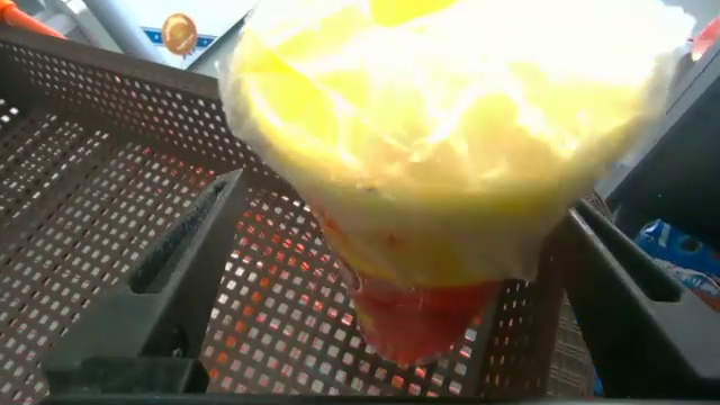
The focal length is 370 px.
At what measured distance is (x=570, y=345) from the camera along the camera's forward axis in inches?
6.61
